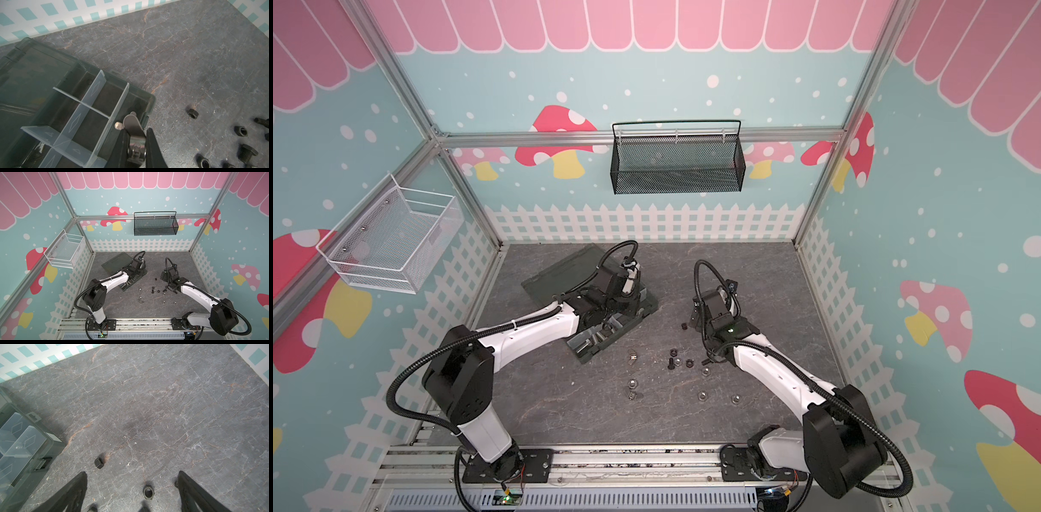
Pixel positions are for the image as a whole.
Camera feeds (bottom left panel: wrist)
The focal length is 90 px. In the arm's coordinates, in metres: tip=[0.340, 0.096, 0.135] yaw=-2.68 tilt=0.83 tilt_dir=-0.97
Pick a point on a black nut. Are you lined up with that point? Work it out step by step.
Black nut: pixel (148, 492)
Where the gripper would land if it went straight down: (139, 469)
Offset right in the picture ≈ 0.016 m
Offset up in the picture ≈ -0.039 m
Picture right, in the arm's axes = (cos(yaw), sin(yaw)) = (cos(-2.68), sin(-2.68)) = (-0.895, -0.445)
Picture up, in the arm's axes = (-sin(yaw), cos(yaw)) = (0.445, -0.895)
Move = offset right × picture right + offset up × picture up = 0.016 × (-0.895, -0.445) + (-0.039) × (0.445, -0.895) = (-0.032, 0.028) m
New position = tip + move = (0.340, 0.096) + (-0.032, 0.028) = (0.308, 0.124) m
Distance to move = √((-0.032)² + 0.028²) = 0.043 m
Lined up (within 0.02 m)? 0.043 ≥ 0.02, so no
